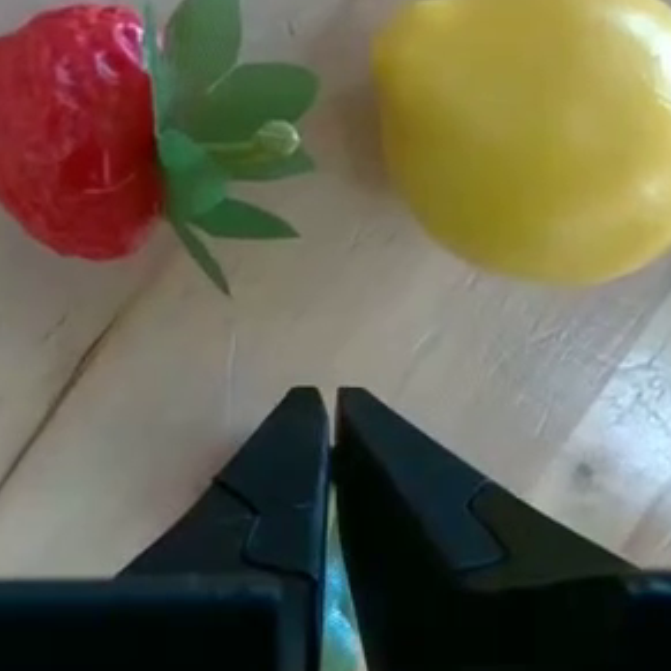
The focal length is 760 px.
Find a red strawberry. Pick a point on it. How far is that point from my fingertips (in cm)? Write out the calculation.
Where the fingertips would meet: at (344, 430), depth ~ 10.9 cm
Red strawberry: at (42, 93), depth ~ 8.8 cm
Forward = object depth - fingertip depth = 8.8 - 10.9 = -2.1 cm
Right of the fingertips ~ -3.7 cm
Down from the fingertips ~ -4.3 cm
Straight-line distance = sqrt(forward**2 + right**2 + down**2) = sqrt((-2.1)**2 + (-3.7)**2 + (-4.3)**2) = 6.0 cm
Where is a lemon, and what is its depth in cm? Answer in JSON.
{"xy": [545, 74], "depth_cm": 9.3}
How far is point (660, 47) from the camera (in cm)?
9.6
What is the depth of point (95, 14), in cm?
9.1
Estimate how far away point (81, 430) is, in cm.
12.4
